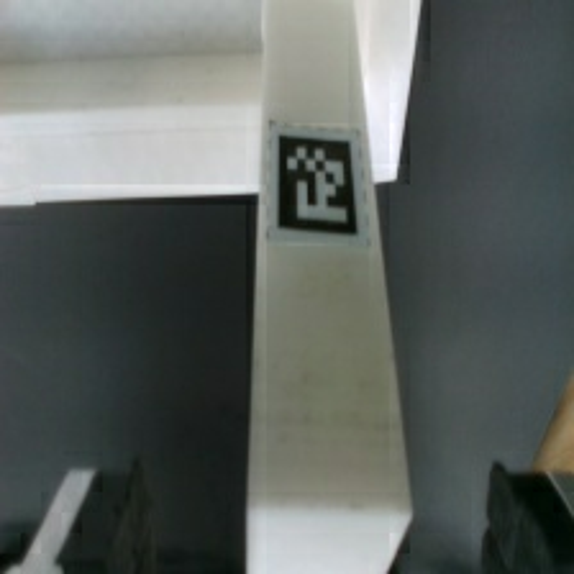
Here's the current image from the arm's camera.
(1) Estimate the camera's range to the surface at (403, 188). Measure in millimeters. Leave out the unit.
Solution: 234
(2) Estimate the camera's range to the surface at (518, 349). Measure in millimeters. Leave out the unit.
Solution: 297
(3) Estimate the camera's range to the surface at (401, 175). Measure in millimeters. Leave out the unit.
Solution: 230
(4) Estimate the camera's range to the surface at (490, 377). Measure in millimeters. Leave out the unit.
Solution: 309
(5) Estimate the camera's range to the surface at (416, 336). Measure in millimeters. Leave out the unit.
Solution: 288
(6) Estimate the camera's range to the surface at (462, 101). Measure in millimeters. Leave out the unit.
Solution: 213
